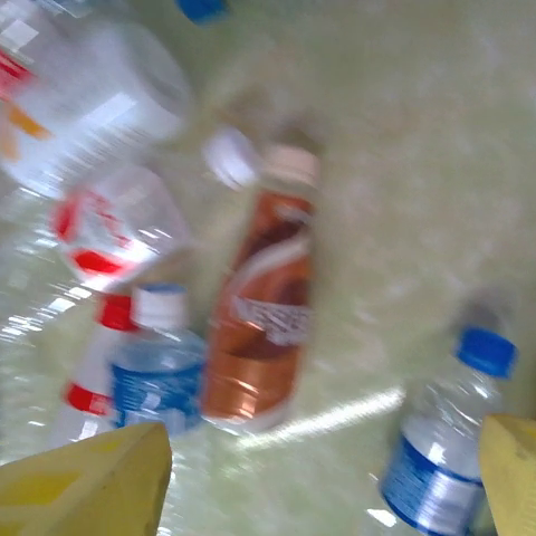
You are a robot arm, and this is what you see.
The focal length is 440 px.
The amber-brown bottle at (x=261, y=313): how far in front of the fingers, along the direction the hand points?
1) 28cm
2) 58cm
3) 7cm
4) 14cm
4

